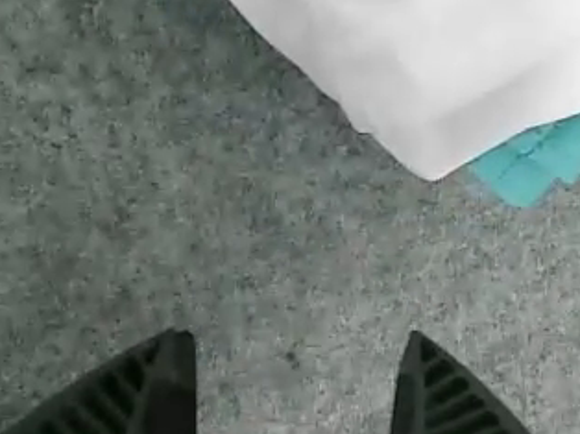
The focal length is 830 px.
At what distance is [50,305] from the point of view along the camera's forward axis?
231 mm

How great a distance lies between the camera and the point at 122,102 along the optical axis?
8.69 inches

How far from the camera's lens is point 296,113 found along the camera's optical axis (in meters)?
0.228

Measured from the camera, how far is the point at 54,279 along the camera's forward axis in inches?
9.02

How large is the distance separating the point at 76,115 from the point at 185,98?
1.15 inches

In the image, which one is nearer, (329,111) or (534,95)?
(534,95)

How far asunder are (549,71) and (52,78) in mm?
127

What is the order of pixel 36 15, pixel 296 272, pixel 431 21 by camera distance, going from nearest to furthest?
pixel 431 21, pixel 36 15, pixel 296 272

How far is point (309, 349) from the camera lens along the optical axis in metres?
0.246

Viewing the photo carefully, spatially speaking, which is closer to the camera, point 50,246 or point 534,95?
point 534,95

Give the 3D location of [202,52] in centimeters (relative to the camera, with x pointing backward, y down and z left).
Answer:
(-22.1, -4.4, 2.3)

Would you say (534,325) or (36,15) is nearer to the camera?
(36,15)

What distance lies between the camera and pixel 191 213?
0.230 metres

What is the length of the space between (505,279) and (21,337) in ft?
0.464

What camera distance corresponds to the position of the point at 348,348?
0.247 m

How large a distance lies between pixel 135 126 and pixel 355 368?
0.096m

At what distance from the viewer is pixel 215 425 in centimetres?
24.7

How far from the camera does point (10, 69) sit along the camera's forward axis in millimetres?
215

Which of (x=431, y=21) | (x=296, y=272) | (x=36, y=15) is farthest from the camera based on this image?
(x=296, y=272)

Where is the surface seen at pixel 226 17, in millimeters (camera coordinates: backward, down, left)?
(-220, -53, 17)

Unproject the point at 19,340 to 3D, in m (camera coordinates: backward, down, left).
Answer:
(-0.232, 0.035, 0.076)

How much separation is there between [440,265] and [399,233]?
1.6 cm

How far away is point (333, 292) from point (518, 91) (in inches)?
4.16
